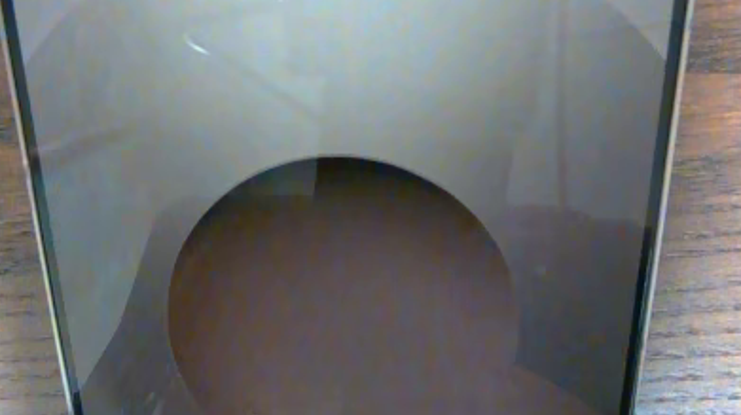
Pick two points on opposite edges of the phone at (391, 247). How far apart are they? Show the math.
True size ≈ 7.6 cm
Opposite edges: (40, 247), (656, 247)
Apparent size = 656 - 40 = 616 px
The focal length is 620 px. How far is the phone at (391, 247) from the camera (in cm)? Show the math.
Depth = focal length · true size / apparent size = 620 · 7.6 / 616 = 7.6 cm
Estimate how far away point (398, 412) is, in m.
0.084
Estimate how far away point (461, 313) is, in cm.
7.9
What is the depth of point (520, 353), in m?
0.081
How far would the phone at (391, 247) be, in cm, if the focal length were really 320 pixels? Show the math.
Depth = focal length · true size / apparent size = 320 · 7.6 / 616 = 3.9 cm
